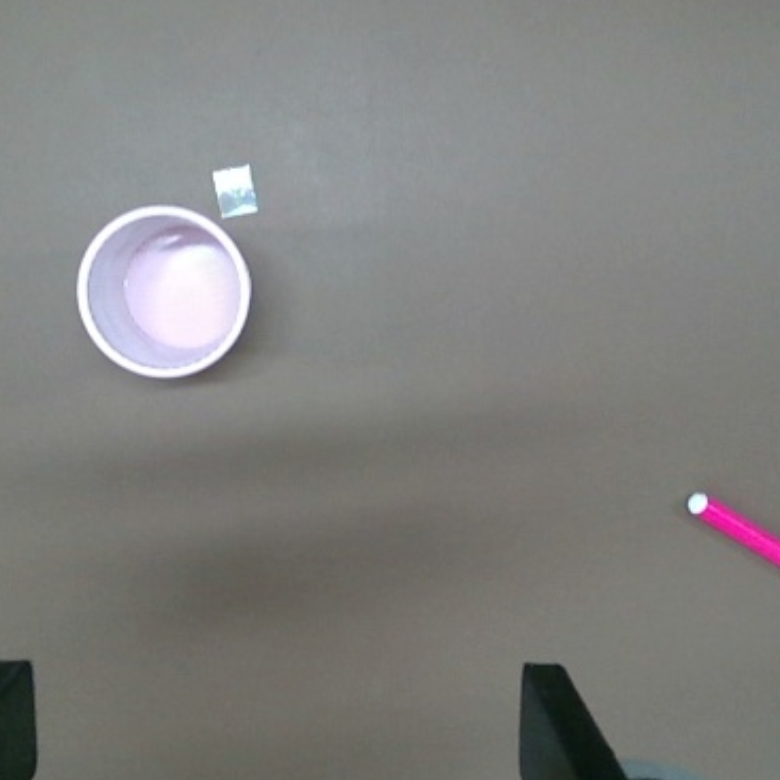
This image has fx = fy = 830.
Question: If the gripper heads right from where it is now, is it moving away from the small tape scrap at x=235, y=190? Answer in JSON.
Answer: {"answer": true}

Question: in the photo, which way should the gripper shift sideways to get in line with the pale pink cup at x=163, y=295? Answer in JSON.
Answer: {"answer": "left"}

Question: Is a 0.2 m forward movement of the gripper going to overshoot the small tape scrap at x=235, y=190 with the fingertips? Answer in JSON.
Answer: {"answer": false}

